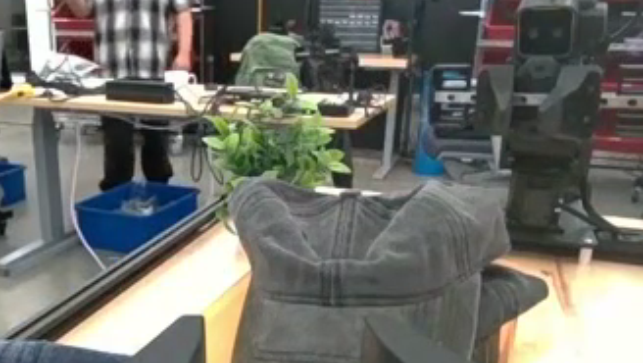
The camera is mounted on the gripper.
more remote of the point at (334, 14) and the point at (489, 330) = The point at (334, 14).
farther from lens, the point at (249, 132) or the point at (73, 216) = The point at (73, 216).
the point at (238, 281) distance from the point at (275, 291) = 8.6 centimeters.
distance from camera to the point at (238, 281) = 47.0 centimeters.
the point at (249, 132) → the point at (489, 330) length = 38.0 centimeters.
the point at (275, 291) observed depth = 39.2 centimeters.
